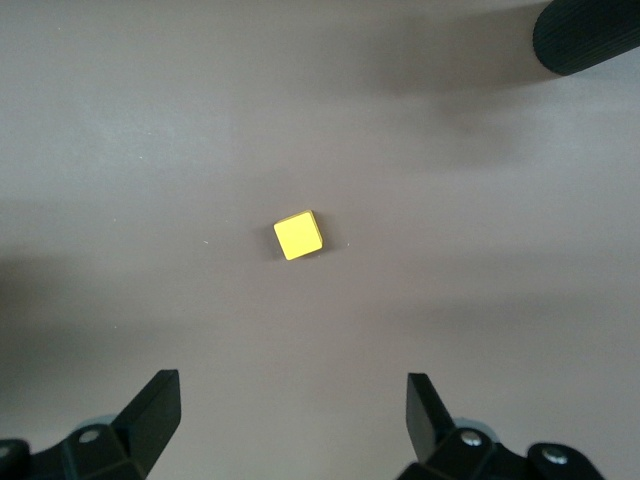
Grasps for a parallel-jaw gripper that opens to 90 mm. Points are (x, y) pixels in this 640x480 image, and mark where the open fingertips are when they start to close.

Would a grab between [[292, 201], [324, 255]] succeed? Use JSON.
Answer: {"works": true}

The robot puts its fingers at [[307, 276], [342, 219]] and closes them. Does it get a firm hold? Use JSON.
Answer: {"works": false, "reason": "slips"}

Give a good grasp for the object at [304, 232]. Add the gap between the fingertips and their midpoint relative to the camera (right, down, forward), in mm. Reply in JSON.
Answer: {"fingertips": [[275, 242], [324, 223]], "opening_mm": 71, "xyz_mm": [-30, -11, 515]}

